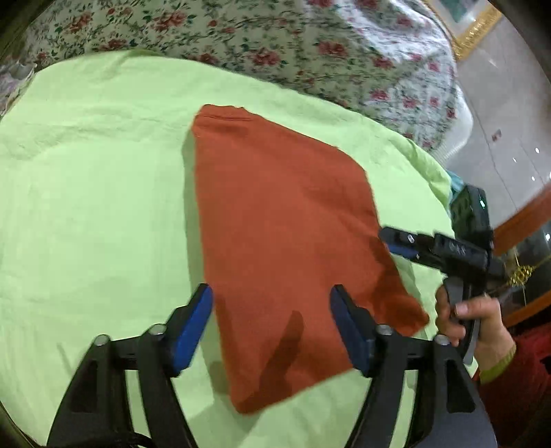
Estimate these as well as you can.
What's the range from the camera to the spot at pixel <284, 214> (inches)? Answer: Its depth is about 7.9 in.
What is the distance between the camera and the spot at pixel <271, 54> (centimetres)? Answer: About 25.9 cm from the camera.
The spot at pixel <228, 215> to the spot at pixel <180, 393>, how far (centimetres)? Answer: approx 15.8 cm
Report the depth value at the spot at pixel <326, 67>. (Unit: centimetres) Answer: Its depth is about 28.5 cm.
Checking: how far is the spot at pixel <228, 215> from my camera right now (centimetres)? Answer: It's about 17.7 cm away.
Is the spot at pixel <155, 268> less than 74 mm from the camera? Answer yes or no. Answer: No.
